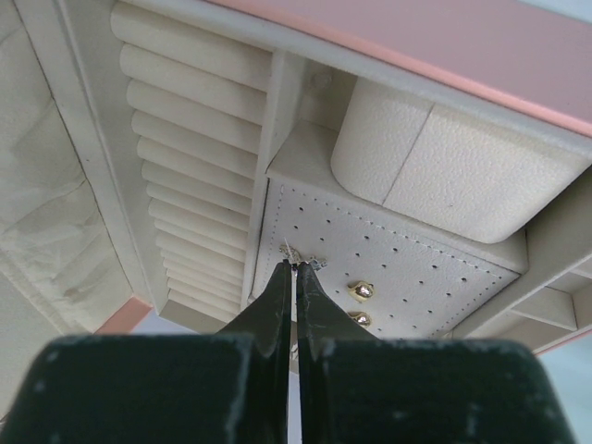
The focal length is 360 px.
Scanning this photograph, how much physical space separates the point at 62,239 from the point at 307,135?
4.92 inches

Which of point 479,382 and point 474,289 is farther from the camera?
point 474,289

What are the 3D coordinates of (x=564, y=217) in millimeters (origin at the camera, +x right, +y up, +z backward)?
(84, 2, -114)

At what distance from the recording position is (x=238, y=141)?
0.14 meters

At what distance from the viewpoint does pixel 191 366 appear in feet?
0.11

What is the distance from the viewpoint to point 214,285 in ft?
0.76

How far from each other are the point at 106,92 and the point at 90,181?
0.194 feet

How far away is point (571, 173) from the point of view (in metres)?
0.10

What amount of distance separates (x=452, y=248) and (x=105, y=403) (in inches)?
4.75

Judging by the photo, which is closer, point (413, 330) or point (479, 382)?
point (479, 382)

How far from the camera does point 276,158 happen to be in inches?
5.25

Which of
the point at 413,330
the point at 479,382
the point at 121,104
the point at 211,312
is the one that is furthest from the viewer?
the point at 211,312

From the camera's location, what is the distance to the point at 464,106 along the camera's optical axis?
0.276 feet

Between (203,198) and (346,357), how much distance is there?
0.483ft

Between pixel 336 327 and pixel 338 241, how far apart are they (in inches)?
2.77

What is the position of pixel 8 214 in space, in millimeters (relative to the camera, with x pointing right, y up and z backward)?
(-113, 4, -139)

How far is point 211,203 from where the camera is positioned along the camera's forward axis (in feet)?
0.56

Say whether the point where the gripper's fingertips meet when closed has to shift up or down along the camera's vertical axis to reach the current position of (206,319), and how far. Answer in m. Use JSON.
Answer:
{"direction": "down", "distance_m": 0.052}

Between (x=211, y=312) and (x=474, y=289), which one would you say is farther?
(x=211, y=312)

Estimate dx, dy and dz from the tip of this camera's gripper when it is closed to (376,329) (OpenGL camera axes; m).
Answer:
(0.042, -0.037, -0.038)

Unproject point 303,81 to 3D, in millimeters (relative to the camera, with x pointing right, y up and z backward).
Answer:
(2, 51, -129)

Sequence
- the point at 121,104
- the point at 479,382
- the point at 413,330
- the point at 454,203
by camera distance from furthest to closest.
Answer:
the point at 413,330
the point at 121,104
the point at 454,203
the point at 479,382

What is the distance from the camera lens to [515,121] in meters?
0.08

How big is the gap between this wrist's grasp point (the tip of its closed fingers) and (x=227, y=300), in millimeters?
108

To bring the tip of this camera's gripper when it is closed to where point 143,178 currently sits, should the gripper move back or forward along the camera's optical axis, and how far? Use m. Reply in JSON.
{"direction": "forward", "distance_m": 0.023}

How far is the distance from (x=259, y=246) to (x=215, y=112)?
0.07 meters

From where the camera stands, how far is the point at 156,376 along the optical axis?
0.03m
